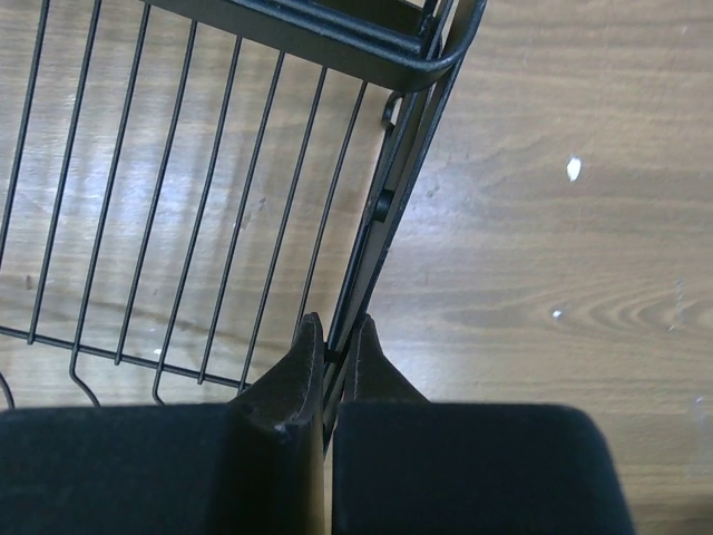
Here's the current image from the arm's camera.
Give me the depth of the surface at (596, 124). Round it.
0.22 m
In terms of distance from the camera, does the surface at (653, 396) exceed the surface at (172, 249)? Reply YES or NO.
YES
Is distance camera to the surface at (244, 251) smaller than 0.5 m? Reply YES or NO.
YES
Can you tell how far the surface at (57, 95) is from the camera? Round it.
0.19 m
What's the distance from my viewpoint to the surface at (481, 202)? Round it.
0.22 m
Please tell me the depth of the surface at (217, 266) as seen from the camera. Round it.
0.21 m
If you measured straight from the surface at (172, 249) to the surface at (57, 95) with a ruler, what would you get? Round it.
0.08 m
